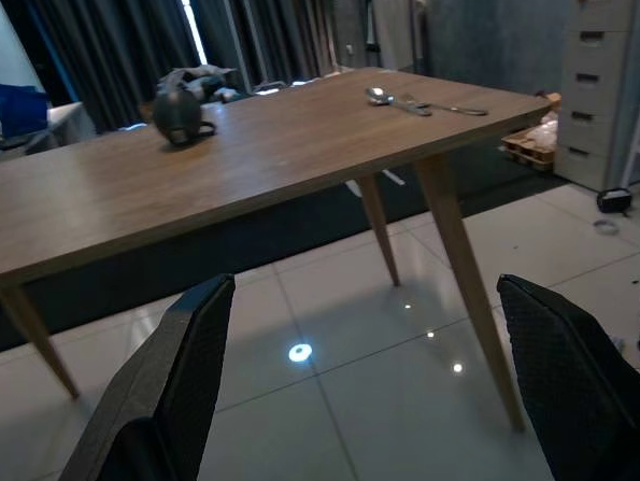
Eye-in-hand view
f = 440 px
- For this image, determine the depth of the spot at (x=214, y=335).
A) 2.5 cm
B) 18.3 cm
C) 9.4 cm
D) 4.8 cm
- C
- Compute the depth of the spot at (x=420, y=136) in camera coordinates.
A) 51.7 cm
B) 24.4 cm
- A
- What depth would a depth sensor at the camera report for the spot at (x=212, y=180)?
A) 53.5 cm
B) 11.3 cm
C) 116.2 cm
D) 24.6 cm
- A
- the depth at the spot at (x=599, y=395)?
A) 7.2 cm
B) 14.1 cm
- A
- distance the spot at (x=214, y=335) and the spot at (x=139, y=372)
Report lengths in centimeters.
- 2.1 cm
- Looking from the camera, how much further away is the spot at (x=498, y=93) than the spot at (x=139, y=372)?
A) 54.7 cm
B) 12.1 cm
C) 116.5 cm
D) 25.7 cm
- A
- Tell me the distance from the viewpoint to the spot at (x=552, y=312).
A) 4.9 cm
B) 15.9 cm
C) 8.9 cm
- C
